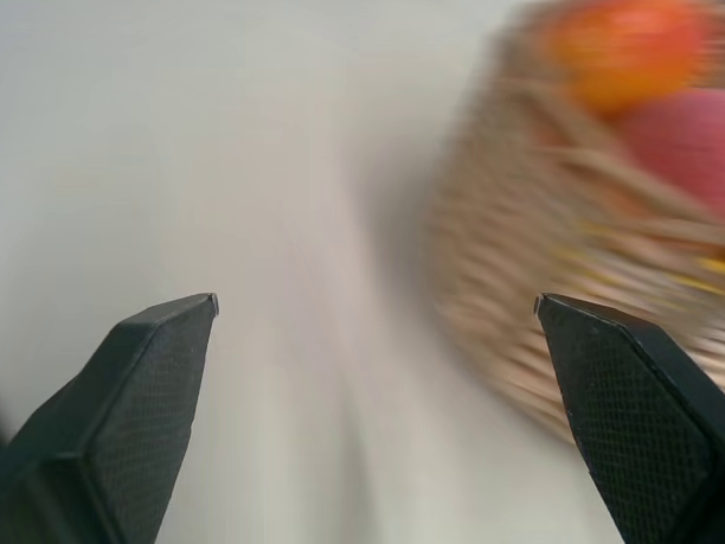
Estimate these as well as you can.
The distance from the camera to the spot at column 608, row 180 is 10.8 cm.
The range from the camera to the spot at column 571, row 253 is 12.3 cm.
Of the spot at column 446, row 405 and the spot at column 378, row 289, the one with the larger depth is the spot at column 378, row 289.
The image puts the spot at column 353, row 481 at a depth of 16.3 cm.
